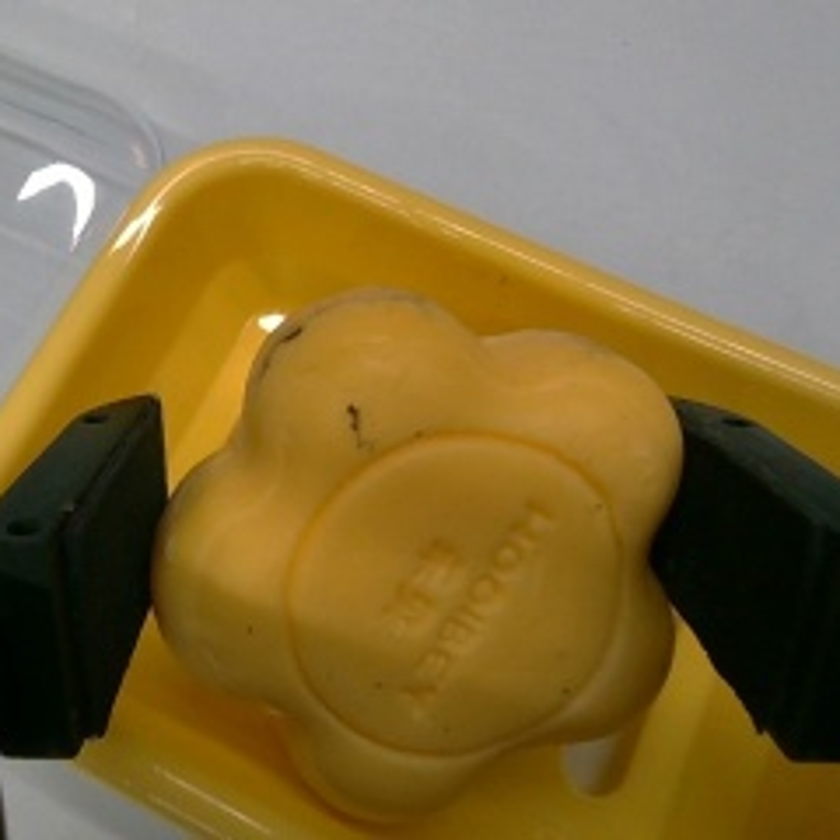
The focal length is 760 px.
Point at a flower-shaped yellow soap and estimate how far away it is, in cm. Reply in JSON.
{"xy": [407, 589], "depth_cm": 7.3}
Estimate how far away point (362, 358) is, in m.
0.072
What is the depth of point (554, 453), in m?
0.073
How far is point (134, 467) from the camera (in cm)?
8.1
